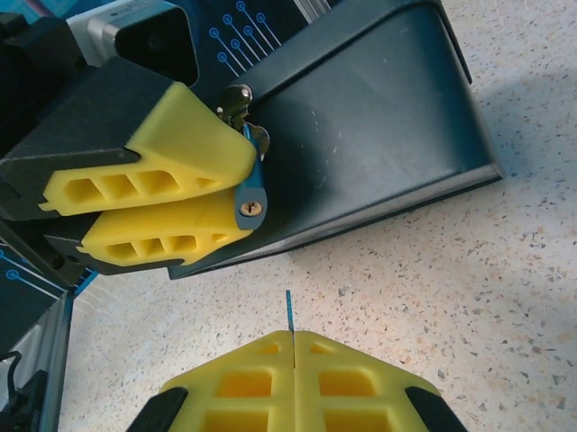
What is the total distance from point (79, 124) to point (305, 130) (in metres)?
0.078

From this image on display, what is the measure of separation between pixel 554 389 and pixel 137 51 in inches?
8.98

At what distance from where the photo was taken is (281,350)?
79 mm

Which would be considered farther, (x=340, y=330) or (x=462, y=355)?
(x=340, y=330)

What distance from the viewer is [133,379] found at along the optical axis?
320 mm

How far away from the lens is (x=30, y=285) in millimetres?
613

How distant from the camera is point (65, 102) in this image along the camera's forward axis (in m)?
0.115

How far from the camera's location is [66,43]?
132 mm

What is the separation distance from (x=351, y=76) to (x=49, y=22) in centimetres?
11.1

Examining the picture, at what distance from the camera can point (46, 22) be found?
0.126 m

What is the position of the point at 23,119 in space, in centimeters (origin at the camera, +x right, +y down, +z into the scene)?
(-9.2, -3.5, 12.1)

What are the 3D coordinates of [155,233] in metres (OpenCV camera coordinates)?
(-0.050, 0.005, 0.131)

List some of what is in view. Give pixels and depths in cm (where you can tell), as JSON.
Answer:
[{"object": "key", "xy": [289, 310]}, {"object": "tilted tin", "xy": [361, 117], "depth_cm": 12.5}, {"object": "padlock", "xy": [250, 202], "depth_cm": 12.7}]

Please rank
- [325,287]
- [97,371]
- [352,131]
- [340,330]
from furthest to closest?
[97,371] > [325,287] > [340,330] > [352,131]

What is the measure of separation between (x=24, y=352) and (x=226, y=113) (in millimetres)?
639

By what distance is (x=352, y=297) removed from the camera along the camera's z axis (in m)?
0.224

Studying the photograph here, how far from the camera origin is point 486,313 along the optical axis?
16.7 cm

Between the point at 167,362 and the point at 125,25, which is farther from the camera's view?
the point at 167,362
